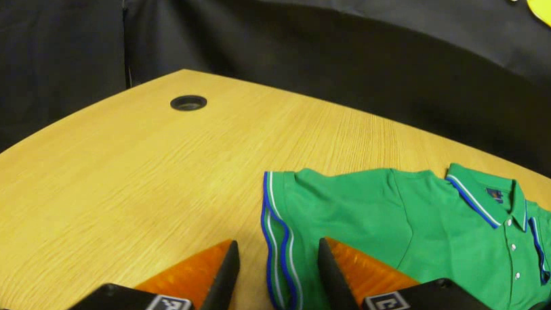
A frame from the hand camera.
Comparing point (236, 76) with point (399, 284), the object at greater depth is point (236, 76).
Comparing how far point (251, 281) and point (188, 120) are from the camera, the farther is point (188, 120).
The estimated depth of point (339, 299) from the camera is 0.080 m.
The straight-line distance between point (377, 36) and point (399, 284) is 0.370 m.
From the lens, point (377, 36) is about 0.277 m away.
